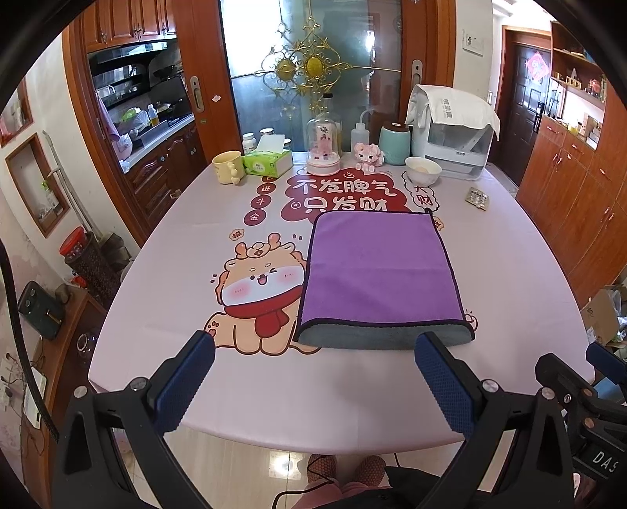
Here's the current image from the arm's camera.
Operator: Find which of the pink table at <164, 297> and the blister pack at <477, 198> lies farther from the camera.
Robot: the blister pack
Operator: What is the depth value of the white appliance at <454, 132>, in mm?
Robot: about 560 millimeters
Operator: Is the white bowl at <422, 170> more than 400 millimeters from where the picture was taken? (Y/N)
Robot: Y
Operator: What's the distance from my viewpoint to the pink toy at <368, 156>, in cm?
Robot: about 67.9 centimeters
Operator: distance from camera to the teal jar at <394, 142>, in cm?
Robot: about 67.5 centimeters
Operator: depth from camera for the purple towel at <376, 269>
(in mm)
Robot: about 442 millimeters
